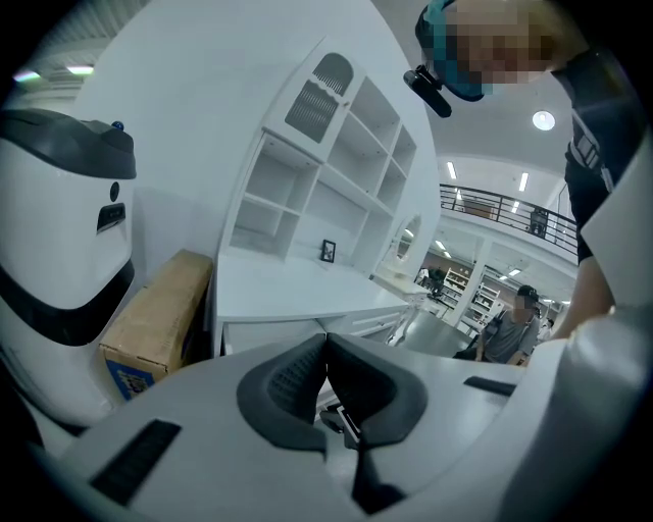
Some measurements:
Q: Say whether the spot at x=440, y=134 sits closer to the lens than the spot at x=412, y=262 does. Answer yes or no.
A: No
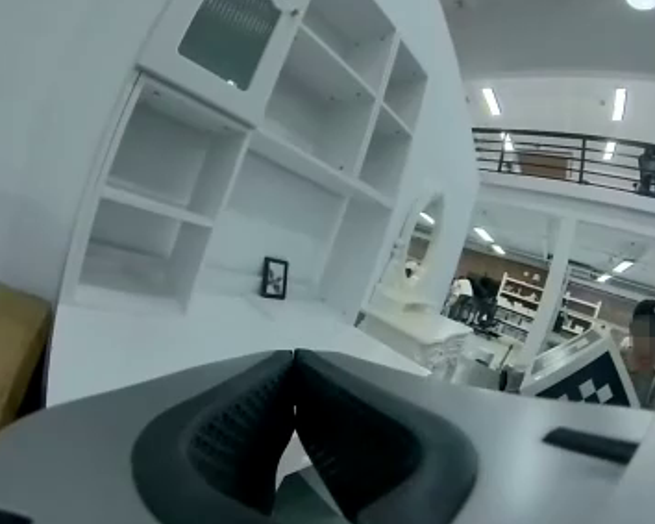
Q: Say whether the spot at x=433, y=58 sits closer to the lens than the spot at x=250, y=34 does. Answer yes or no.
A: No
